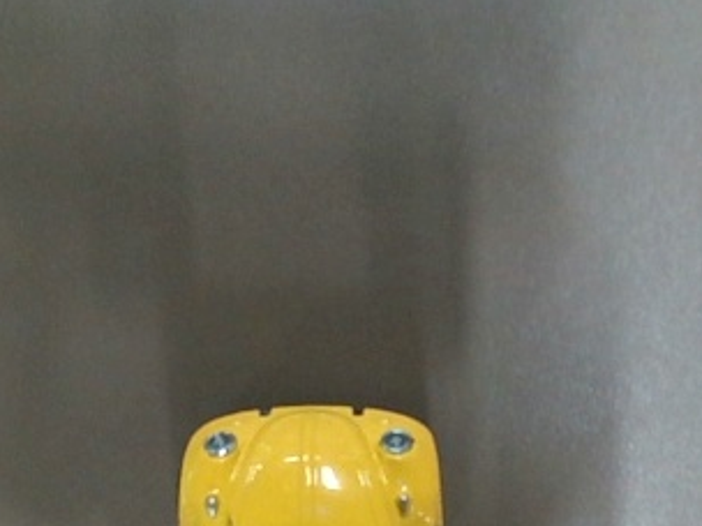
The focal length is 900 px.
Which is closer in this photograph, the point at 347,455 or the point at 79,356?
the point at 347,455

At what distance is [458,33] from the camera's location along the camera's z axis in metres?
0.164

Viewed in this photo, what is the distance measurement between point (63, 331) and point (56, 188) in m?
0.027

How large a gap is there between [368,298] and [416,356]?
1.4 cm

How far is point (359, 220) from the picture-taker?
0.166 m

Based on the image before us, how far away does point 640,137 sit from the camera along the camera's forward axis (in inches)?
6.36

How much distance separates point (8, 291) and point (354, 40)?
81 millimetres

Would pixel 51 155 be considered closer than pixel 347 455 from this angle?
No

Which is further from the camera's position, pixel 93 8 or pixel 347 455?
pixel 93 8

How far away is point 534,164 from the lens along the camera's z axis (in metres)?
0.163

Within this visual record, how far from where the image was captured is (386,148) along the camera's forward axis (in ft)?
0.542

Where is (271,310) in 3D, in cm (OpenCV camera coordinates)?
(-1.5, 0.9, 16.8)

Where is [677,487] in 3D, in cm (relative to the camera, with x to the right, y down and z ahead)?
(6.1, 4.2, 16.2)

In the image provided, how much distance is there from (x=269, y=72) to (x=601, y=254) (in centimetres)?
6.9

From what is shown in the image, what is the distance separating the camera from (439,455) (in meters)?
0.166

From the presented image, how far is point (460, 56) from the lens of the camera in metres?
0.164

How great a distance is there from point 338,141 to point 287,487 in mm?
63

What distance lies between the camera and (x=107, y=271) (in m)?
0.171

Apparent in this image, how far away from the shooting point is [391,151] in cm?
16.5

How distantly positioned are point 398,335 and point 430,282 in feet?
0.038

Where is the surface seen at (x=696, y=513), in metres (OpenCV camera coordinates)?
(0.065, 0.047, 0.162)
